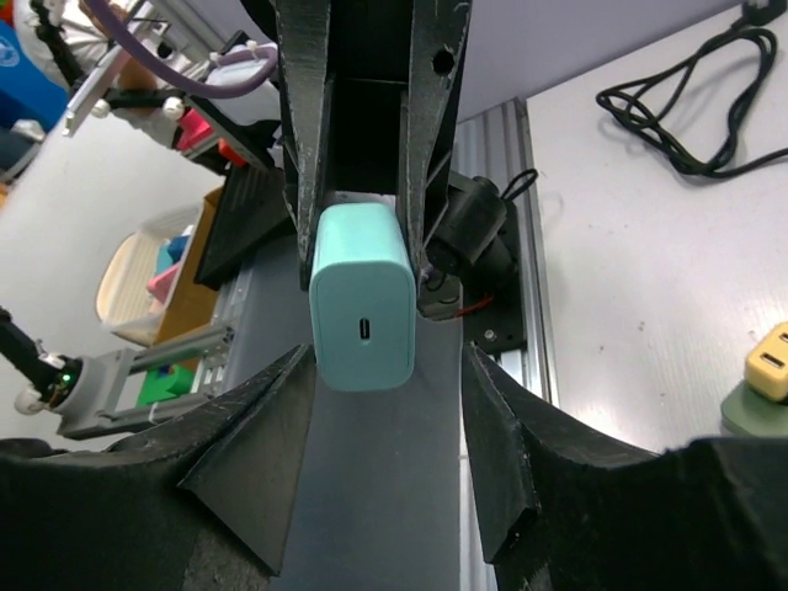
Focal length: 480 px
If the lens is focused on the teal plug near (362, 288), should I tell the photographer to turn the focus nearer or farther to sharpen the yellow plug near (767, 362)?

farther

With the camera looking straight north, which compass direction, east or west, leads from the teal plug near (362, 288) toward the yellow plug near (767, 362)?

east

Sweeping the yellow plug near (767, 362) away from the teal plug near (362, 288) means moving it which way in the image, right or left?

right

